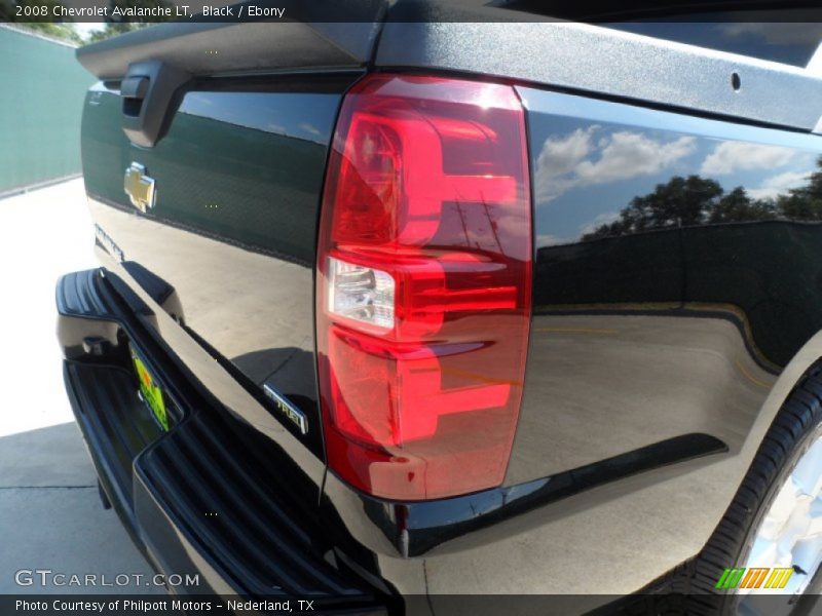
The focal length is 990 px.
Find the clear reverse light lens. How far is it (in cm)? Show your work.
Position in the image: (361, 293)
Opposite edges: (328, 269), (393, 317)
Apparent span = √((393 − 328)² + (317 − 269)²) = 81 px
Actual span ≈ 9.8 cm
Distance from the camera = focal length × actual span ÷ apparent span = 990 × 9.8 ÷ 81 = 119.8 cm
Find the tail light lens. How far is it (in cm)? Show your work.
Position in the image: (424, 284)
Opposite edges: (415, 497), (434, 78)
Apparent span = √((434 − 415)² + (497 − 78)²) = 419 px
Actual span ≈ 50.3 cm
Distance from the camera = focal length × actual span ÷ apparent span = 990 × 50.3 ÷ 419 = 118.8 cm
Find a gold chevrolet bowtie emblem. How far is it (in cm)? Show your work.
Position in the image: (139, 187)
Opposite edges: (133, 162), (145, 210)
Apparent span = √((145 − 133)² + (210 − 162)²) = 49 px
Actual span ≈ 8.5 cm
Distance from the camera = focal length × actual span ÷ apparent span = 990 × 8.5 ÷ 49 = 171.7 cm
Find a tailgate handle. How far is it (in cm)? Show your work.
Position in the image: (150, 100)
Opposite edges: (137, 144), (161, 62)
Apparent span = √((161 − 137)² + (144 − 62)²) = 85 px
Actual span ≈ 13.5 cm
Distance from the camera = focal length × actual span ÷ apparent span = 990 × 13.5 ÷ 85 = 157.2 cm
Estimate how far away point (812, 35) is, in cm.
156.4
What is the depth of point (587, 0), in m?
1.552
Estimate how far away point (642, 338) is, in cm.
131.6
